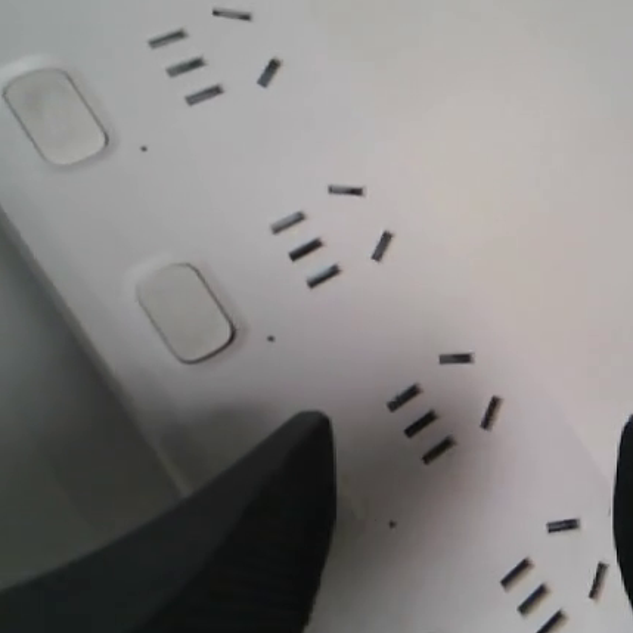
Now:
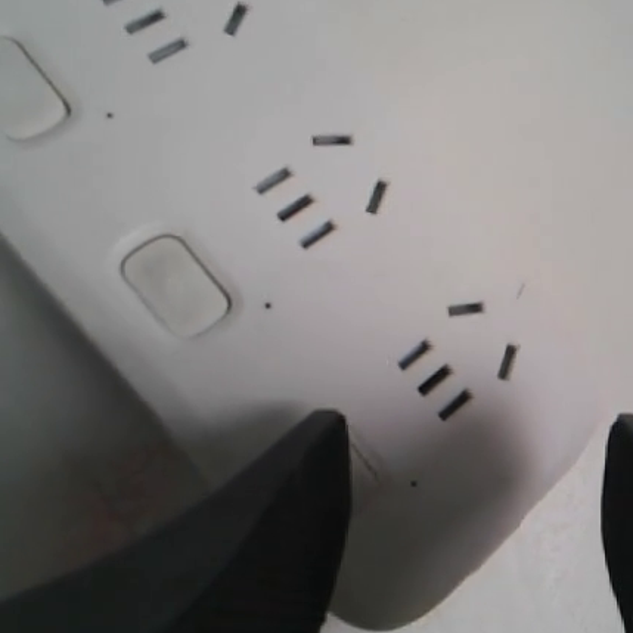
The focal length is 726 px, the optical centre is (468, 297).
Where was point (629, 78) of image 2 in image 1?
out of view
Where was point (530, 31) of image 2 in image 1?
[596, 241]
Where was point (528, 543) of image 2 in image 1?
out of view
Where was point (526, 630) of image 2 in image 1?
out of view
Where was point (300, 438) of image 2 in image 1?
on the gripper
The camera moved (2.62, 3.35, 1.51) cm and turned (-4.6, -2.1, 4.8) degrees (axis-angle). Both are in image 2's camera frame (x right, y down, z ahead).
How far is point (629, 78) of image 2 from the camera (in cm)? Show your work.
Same point in image 1: out of view, so can't triangulate
Depth by eye ≈ 20.2 cm
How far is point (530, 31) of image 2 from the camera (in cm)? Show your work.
Same point in image 1: (596, 241)
Lens distortion: small
Without the rotation = (596, 241) rotated by (4.6, 2.1, -4.8) degrees = (617, 169)
Shift in y = 169 - 31 = 138 px
Pixels from centre = 169 - 297 = -128 px
Depth = (focal length × move down - pixels from centre × move ahead) / shift = (726 × 3.35 - (-128) × 1.51) / 138 = (2432.1 - (-193.28)) / 138 = 2625.38 / 138 = 19.0 cm
